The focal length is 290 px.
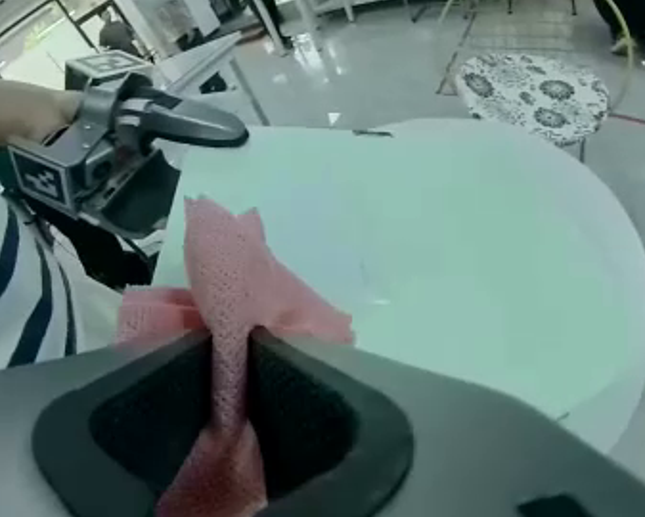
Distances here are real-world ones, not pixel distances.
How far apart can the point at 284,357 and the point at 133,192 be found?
0.692 ft

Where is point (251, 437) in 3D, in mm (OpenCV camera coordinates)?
(-24, 74, 113)

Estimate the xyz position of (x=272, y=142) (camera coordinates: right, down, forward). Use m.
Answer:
(-0.037, -0.092, 0.219)

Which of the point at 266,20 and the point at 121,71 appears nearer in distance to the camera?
the point at 121,71

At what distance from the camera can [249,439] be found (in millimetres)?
113

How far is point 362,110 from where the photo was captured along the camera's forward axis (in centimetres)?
177.7

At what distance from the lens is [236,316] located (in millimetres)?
107

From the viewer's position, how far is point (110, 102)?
0.521ft

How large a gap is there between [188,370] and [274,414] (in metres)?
0.034

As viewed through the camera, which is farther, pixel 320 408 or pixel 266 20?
pixel 266 20

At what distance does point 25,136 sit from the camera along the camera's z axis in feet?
0.466

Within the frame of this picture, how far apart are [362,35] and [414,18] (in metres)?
0.552

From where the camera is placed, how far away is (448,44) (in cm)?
190.1

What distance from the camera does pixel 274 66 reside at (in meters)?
2.704

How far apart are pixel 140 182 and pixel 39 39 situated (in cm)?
583.8

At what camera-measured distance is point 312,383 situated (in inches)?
3.14

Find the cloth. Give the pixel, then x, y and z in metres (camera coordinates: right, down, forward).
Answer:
(236, 269), at (-0.033, 0.005, 0.111)

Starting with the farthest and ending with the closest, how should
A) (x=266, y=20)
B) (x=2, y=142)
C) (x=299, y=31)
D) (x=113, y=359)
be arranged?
(x=299, y=31)
(x=266, y=20)
(x=2, y=142)
(x=113, y=359)
